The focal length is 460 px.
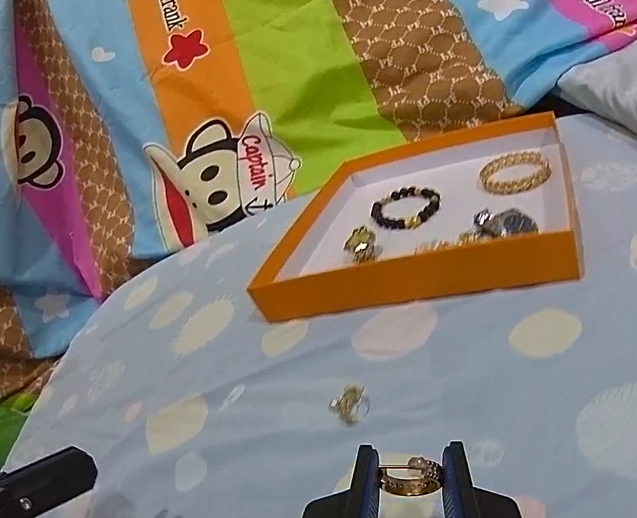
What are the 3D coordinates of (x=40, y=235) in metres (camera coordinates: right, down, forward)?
(-0.480, -0.062, 0.698)

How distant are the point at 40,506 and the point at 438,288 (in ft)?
0.742

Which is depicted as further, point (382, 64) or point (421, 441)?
point (382, 64)

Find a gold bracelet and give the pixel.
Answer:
(516, 173)

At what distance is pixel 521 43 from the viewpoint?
1.583ft

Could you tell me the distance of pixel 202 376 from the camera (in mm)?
305

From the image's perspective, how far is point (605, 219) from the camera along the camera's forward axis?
24.4cm

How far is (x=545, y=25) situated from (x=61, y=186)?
2.564ft

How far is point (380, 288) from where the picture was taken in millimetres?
265

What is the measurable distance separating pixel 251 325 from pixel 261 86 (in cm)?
38.6

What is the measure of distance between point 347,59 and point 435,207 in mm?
305

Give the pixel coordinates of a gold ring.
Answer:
[407,480]

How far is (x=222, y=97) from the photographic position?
23.94 inches

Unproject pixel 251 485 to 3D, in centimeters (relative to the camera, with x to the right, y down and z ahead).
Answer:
(-3.6, 10.5, 20.2)

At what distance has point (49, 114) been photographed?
0.715 meters

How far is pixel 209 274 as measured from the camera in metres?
0.457

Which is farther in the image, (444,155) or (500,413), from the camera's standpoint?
(444,155)

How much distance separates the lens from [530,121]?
36.2cm

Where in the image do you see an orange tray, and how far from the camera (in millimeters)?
[423, 293], 255 millimeters

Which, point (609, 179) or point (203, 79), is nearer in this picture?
point (609, 179)
